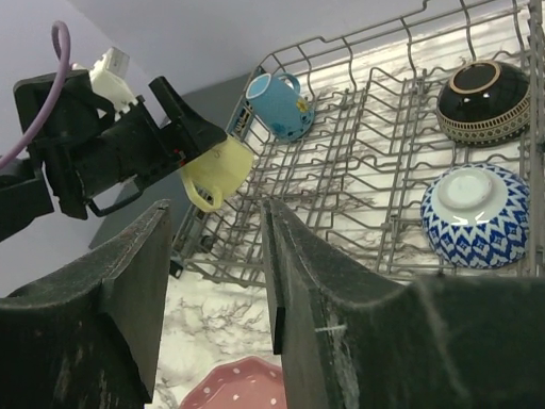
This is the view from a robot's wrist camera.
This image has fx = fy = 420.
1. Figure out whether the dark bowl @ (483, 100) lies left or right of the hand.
right
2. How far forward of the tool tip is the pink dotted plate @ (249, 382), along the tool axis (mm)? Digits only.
21
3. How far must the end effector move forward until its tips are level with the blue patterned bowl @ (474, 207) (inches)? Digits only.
5.3
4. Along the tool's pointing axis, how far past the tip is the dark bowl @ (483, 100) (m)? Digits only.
0.266
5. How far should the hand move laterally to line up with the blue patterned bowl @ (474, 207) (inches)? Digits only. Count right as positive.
9.2
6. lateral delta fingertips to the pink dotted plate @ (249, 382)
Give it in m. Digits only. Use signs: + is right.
0.021
